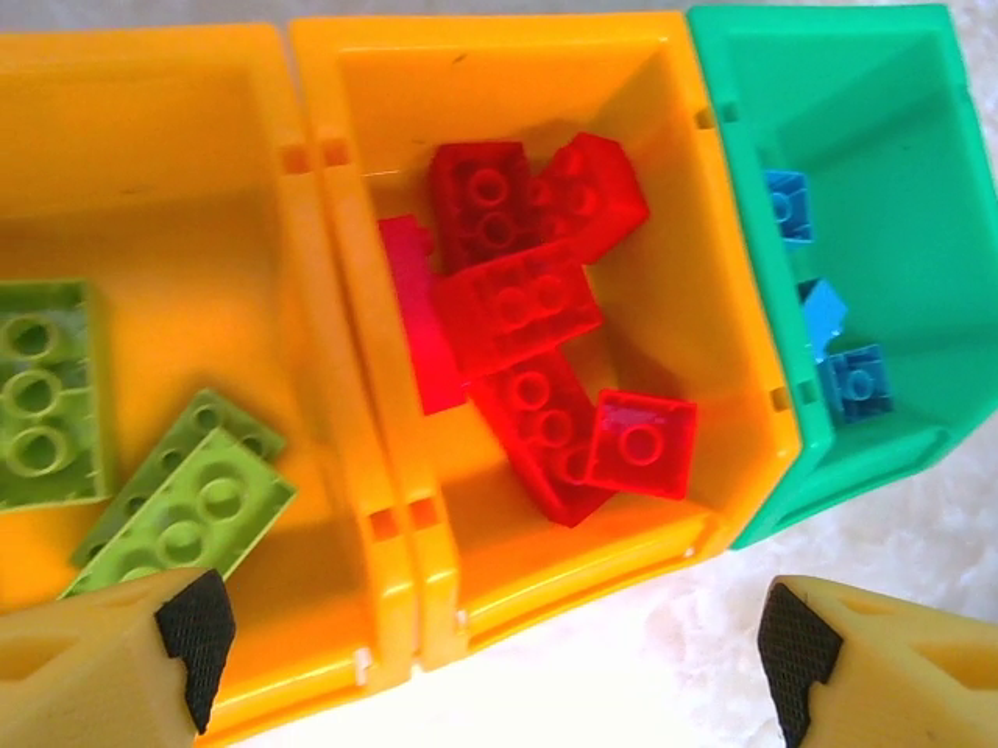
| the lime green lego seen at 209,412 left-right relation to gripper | left |
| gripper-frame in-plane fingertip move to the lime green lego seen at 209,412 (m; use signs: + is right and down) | [-0.09, +0.02] |
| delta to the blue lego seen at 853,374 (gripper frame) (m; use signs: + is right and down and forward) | [+0.16, +0.04, +0.17] |
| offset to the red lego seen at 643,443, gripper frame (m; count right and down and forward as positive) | [+0.05, +0.04, +0.10] |
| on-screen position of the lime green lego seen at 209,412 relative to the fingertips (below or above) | above |
